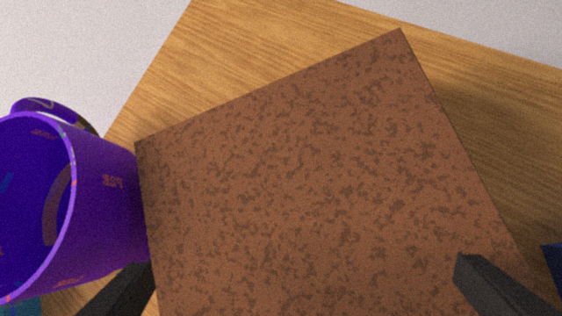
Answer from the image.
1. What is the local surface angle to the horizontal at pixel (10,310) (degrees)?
About 90°
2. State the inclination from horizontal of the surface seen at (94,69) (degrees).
About 0°
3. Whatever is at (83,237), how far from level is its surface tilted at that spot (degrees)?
About 88°
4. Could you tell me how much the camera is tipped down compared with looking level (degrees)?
About 70°
